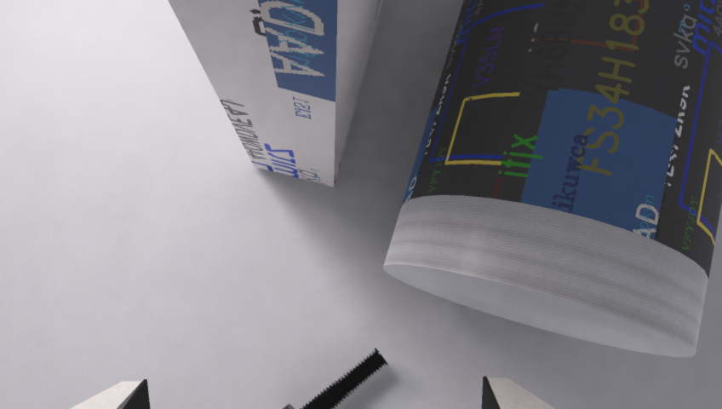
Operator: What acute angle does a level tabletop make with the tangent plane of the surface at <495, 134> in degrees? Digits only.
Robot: 41
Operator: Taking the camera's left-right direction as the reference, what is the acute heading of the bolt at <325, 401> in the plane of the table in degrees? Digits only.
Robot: 38
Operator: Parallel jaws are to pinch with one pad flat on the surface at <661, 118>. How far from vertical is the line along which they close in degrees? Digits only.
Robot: 9
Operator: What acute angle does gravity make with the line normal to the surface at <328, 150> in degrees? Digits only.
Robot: 90
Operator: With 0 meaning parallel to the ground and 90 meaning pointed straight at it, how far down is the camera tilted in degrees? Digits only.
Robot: 78
